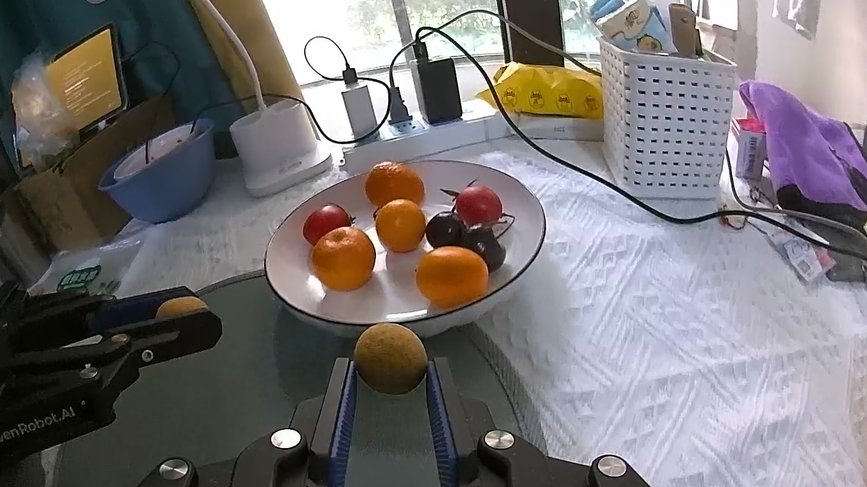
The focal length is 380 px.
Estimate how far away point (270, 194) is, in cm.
38.1
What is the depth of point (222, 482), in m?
0.065
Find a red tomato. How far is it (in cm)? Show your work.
Location: (332, 216)
Edge pixels: (303, 234), (344, 210)
Size in the image = √((344 − 303)² + (234 − 210)²) = 48 px
Actual size ≈ 3.4 cm
Depth = focal length × actual size / size in the image = 380 × 3.4 / 48 = 26.9 cm
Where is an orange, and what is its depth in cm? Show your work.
Location: (342, 258)
Edge pixels: (321, 281), (367, 236)
Size in the image = √((367 − 321)² + (281 − 236)²) = 64 px
Actual size ≈ 3.7 cm
Depth = focal length × actual size / size in the image = 380 × 3.7 / 64 = 22.0 cm
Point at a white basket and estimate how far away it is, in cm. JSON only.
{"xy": [667, 106], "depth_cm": 18.9}
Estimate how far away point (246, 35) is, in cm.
34.6
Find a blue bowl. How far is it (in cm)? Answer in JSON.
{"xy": [167, 189], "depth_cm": 35.2}
